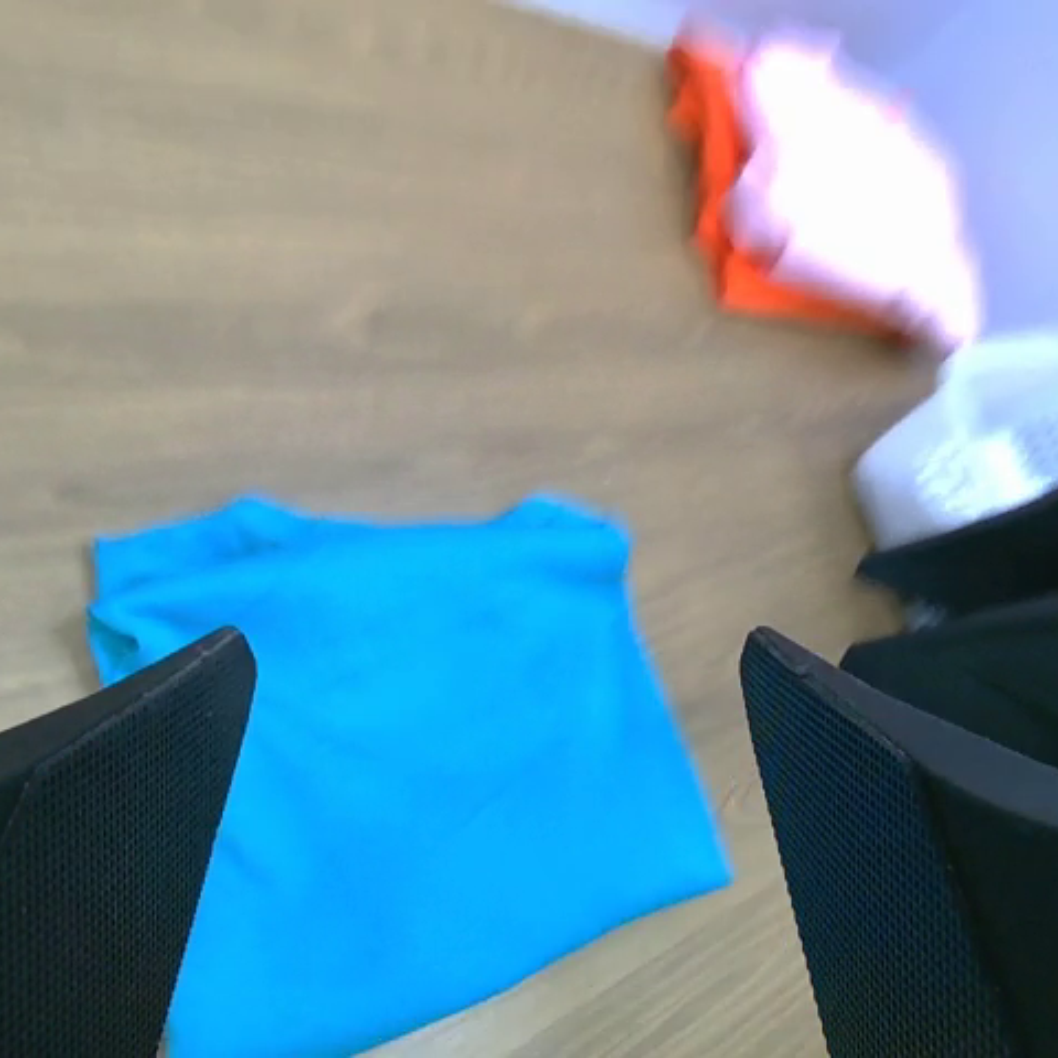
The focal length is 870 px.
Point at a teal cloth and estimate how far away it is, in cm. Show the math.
Location: (466, 794)
Edges: (364, 523), (458, 1007)
Apparent span = √((458 − 364)² + (1007 − 523)²) = 493 px
Actual span ≈ 19.3 cm
Depth = focal length × actual span ÷ apparent span = 870 × 19.3 ÷ 493 = 34.1 cm
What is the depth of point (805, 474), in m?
0.583
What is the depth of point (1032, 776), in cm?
8.3
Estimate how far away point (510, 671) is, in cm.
39.1
